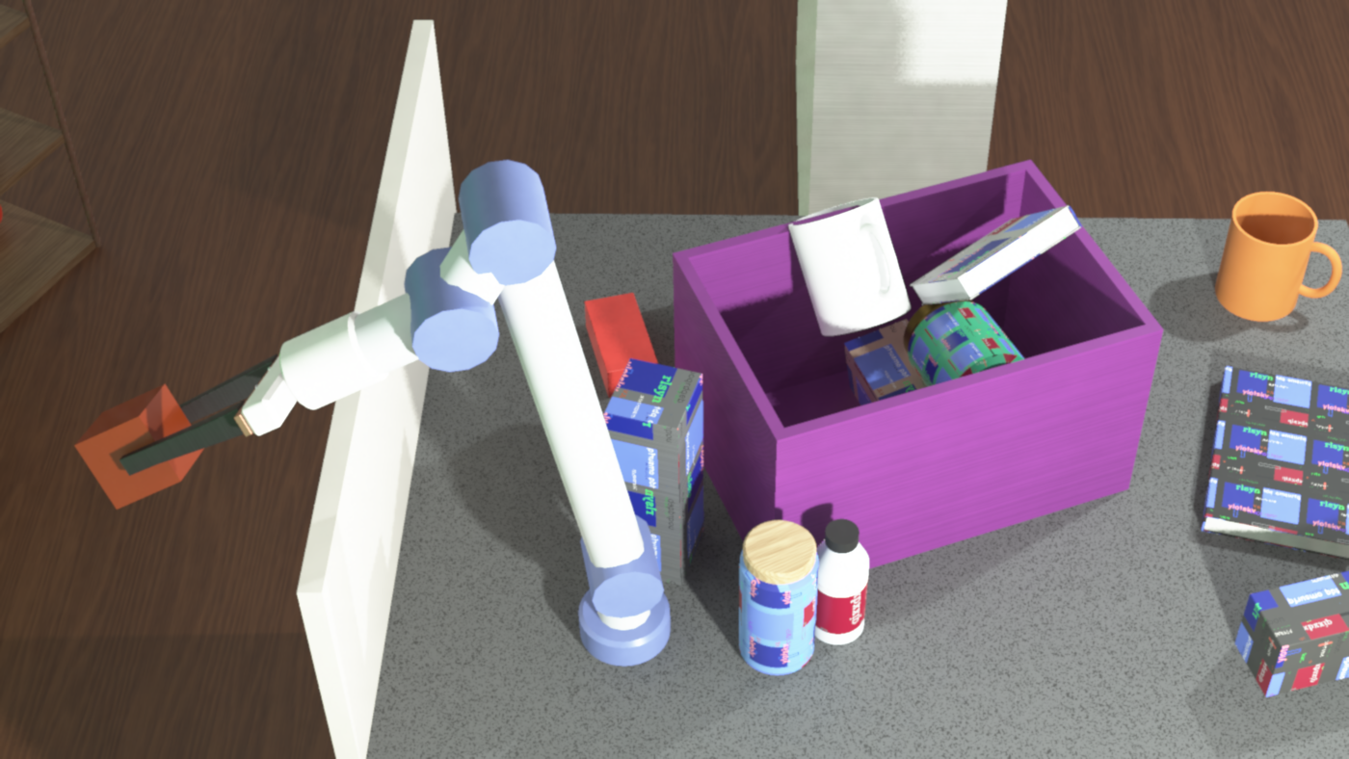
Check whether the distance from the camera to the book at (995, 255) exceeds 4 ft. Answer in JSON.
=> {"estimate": true}
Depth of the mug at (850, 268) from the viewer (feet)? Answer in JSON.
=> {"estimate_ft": 6.3}
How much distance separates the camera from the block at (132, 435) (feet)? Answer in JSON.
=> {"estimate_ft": 5.1}
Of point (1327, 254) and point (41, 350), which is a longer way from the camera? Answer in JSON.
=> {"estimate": "point (41, 350)"}
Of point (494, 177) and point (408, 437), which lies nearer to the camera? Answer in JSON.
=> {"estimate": "point (494, 177)"}
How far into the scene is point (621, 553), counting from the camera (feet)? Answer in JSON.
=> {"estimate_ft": 5.8}
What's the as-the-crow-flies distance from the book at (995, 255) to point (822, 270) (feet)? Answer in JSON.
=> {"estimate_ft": 0.6}
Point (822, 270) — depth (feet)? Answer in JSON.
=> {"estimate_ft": 6.3}
